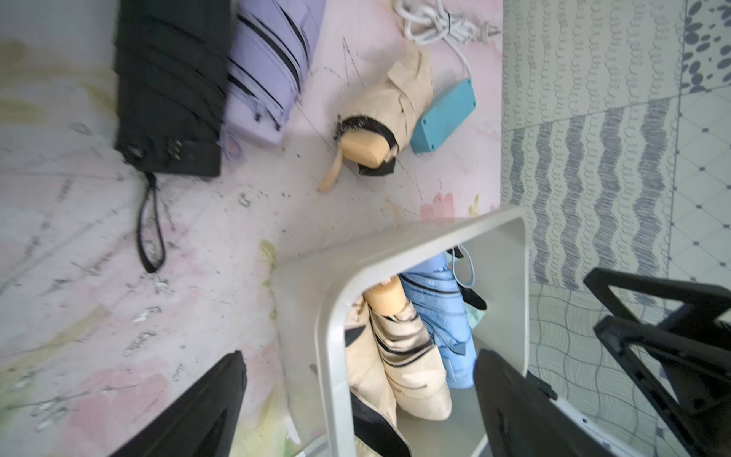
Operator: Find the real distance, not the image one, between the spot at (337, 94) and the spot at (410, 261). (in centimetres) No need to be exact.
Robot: 22
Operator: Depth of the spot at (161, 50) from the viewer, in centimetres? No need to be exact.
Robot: 16
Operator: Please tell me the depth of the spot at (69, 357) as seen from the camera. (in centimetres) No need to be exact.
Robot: 17
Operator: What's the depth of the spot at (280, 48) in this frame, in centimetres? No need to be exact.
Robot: 21
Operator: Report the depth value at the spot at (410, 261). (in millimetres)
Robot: 169
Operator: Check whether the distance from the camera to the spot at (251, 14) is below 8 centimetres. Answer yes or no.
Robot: No.
